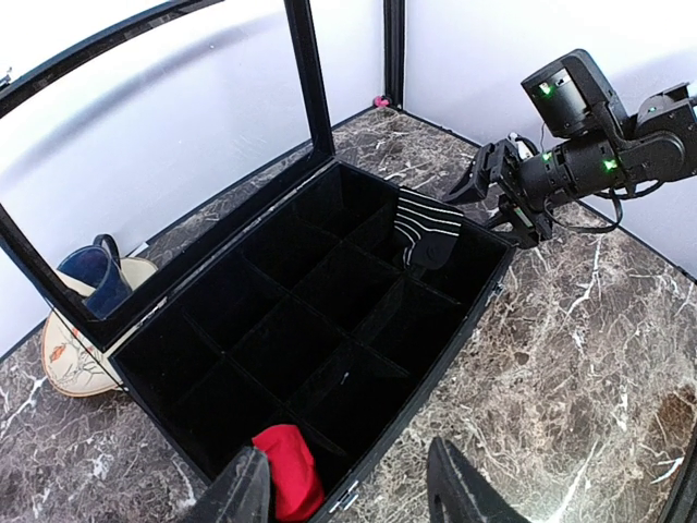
Report the depth difference of pixel (365, 283) with respect to the bright red sock at (289, 470). Report lengths in metres.
Answer: 0.148
The patterned plate at (71, 361) is how far from the camera in metres?
Answer: 0.372
Tell me how far into the scene pixel (63, 173) sits, measured from the camera. Report lengths in metres.
Answer: 0.354
i need the depth for pixel (272, 494)
Report lengths in metres.
Answer: 0.248
Pick the farther one: pixel (335, 94) or pixel (540, 193).
Answer: pixel (335, 94)
I'd like to know the distance between pixel (272, 494) and pixel (335, 94). Report lengths in metres.
Answer: 0.635
What's the as-the-crow-flies distance from the patterned plate at (71, 361) to the bright red sock at (289, 470) in metres?
Answer: 0.318
